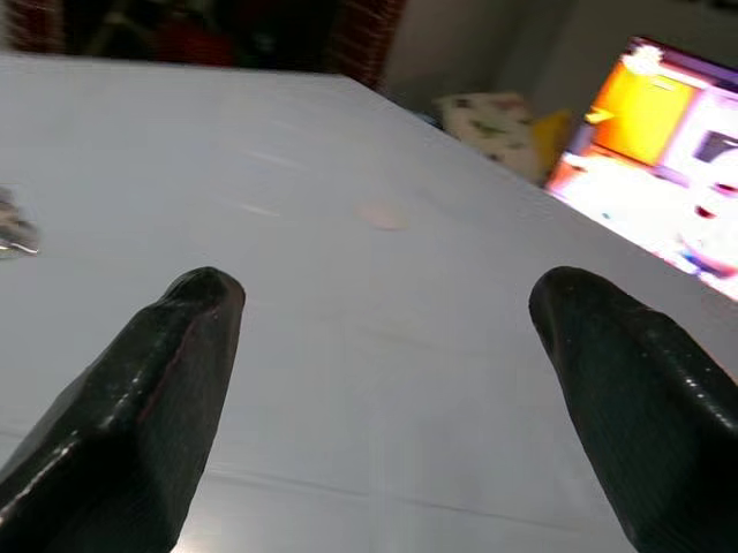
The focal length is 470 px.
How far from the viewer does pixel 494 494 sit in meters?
0.231

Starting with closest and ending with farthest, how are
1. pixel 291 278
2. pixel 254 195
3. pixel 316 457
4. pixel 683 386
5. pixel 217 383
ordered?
pixel 683 386, pixel 217 383, pixel 316 457, pixel 291 278, pixel 254 195

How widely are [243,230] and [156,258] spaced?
0.073 m

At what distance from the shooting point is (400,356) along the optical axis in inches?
11.55

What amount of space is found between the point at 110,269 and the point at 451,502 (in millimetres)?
226

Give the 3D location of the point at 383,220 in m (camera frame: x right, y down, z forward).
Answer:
(0.011, -0.045, 0.440)

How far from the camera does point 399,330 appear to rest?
12.38 inches

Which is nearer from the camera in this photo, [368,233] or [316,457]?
[316,457]

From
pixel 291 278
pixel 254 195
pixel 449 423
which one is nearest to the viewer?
pixel 449 423

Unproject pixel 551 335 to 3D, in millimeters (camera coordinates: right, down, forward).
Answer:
(37, 14, 95)

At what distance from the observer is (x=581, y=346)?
0.272 ft

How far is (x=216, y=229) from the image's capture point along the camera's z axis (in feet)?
1.107

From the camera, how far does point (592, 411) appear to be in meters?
0.080

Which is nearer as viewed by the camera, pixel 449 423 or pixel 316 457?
pixel 316 457

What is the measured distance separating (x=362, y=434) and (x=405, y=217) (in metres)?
0.269

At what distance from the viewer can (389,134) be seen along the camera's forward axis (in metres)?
0.817

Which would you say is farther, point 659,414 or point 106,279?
point 106,279

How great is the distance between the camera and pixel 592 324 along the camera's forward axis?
80 mm

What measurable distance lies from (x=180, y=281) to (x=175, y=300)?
1.0 cm

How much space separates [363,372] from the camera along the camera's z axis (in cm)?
27.0

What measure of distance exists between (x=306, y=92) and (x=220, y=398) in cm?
83.1

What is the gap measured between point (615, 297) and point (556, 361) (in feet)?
0.063

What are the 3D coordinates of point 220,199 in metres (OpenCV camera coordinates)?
(-0.121, -0.055, 0.373)
